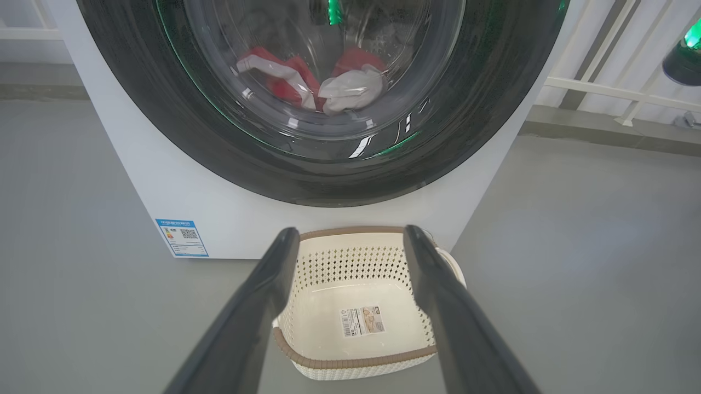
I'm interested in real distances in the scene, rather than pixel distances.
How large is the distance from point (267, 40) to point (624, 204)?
1126 mm

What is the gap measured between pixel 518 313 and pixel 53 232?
1042 mm

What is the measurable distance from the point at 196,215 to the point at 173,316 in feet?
0.648

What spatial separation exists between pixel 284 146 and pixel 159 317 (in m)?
0.414

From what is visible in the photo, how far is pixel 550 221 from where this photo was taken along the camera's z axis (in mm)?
742

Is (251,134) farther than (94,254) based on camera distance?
No

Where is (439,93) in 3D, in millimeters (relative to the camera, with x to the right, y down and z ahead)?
(107, -117, 319)

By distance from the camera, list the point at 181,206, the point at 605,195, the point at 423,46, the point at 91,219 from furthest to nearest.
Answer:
1. the point at 605,195
2. the point at 91,219
3. the point at 181,206
4. the point at 423,46

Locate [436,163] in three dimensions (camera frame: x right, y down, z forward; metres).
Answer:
(0.117, -0.036, 0.360)

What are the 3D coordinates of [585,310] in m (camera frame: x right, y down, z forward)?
(0.508, 0.259, 0.553)

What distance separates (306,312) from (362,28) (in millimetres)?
502

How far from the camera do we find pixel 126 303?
493mm

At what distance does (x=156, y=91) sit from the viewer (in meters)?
0.287

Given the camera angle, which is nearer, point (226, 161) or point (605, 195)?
point (226, 161)

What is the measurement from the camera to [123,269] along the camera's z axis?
54.1cm

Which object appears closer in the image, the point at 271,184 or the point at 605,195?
the point at 271,184

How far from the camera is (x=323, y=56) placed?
1.358 feet

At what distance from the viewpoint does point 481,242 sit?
675 mm

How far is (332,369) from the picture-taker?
33.7cm

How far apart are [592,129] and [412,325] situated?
1221 millimetres

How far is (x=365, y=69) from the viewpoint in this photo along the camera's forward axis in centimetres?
43.3

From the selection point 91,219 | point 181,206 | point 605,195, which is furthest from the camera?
point 605,195

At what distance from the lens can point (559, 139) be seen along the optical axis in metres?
1.118
